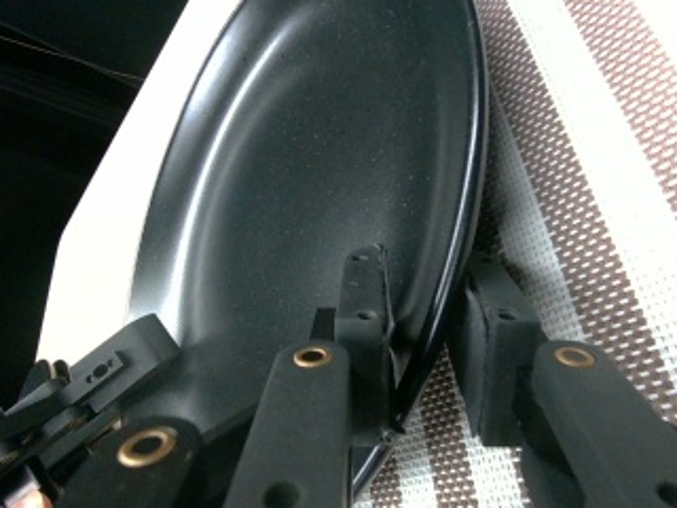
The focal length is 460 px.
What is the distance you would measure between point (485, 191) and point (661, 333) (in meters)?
0.042

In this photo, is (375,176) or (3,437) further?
(3,437)

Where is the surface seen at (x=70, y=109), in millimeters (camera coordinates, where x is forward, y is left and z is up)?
(1603, 885, 483)

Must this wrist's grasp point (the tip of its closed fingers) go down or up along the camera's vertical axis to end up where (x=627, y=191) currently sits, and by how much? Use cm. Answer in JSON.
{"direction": "up", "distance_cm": 1.9}

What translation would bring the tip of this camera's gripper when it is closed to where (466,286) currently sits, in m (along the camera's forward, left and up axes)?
(-0.032, -0.004, 0.001)

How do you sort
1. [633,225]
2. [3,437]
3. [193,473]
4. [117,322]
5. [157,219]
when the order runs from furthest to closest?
[117,322] > [157,219] > [3,437] > [633,225] > [193,473]

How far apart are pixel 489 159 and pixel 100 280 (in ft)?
1.447

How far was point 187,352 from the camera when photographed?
0.704 ft

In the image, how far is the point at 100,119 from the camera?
5.374ft

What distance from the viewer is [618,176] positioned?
3.43 inches

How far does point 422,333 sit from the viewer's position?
81mm

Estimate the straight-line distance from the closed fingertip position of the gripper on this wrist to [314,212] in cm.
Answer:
7.1

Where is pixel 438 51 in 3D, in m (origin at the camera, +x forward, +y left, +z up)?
(0.108, -0.024, 0.049)

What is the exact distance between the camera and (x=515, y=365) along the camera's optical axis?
6.7cm

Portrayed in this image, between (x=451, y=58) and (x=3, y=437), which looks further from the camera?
(x=3, y=437)

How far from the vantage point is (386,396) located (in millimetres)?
75

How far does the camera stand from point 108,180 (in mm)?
520

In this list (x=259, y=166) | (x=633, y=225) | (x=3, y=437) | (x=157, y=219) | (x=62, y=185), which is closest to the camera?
(x=633, y=225)

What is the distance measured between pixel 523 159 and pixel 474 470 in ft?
0.232

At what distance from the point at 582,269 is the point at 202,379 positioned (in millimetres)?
162

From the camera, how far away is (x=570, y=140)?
0.319 feet

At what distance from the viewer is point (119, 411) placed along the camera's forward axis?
0.214 meters

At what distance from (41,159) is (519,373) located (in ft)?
6.105

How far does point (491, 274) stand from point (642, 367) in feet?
0.105

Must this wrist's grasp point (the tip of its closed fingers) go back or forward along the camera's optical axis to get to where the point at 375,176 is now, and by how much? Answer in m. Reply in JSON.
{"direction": "forward", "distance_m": 0.029}

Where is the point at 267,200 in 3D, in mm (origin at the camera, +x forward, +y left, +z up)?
(204, 30, 24)

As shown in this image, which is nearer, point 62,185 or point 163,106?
point 163,106
